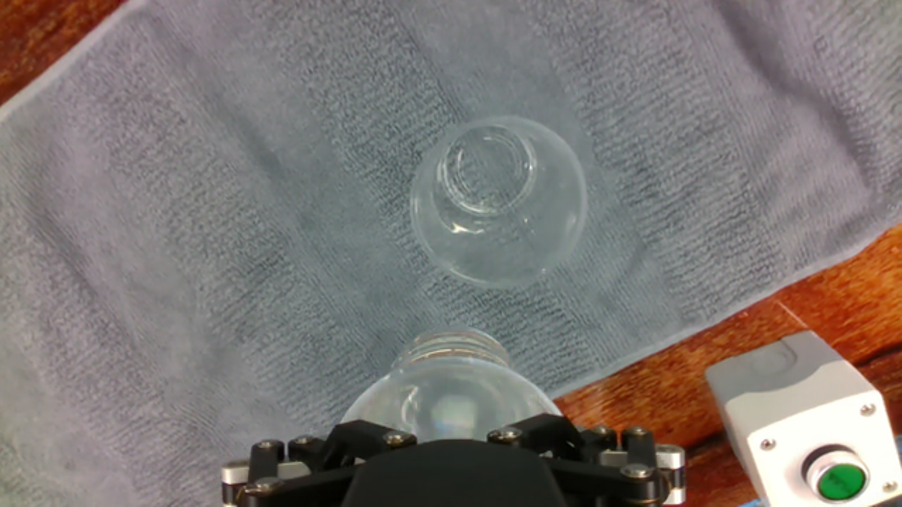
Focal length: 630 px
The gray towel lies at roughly 377 mm from the camera.
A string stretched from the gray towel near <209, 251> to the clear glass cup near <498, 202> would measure 173 mm.
